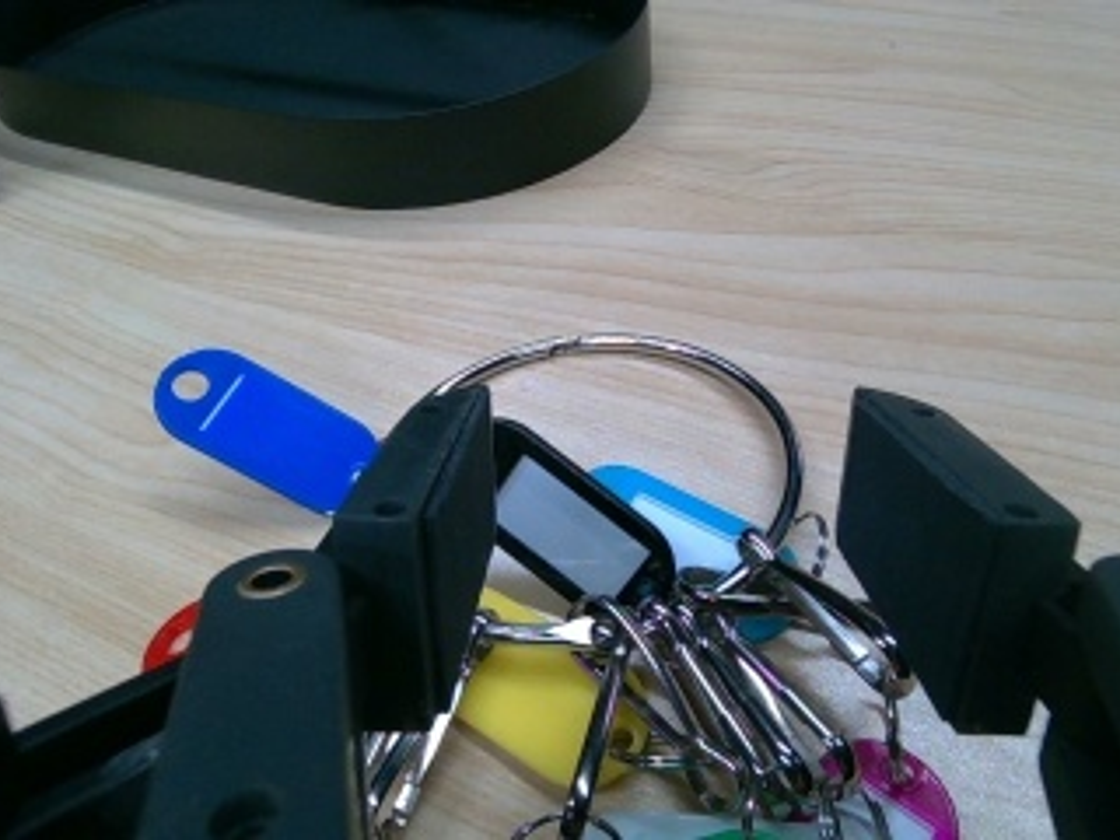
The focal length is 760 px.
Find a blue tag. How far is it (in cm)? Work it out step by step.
Position in the image: (236, 411)
Endpoints: (238, 468), (285, 382)
Span in the image = sqrt((285 - 238)**2 + (468 - 382)**2) = 98 px
Real span ~ 1.9 cm
Depth = focal length * real span / span in the image = 760 * 1.9 / 98 = 14.7 cm
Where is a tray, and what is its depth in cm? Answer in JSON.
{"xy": [344, 92], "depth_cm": 29.0}
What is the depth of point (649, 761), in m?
0.112
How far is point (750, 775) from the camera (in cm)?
10.7
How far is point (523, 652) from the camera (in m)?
0.127
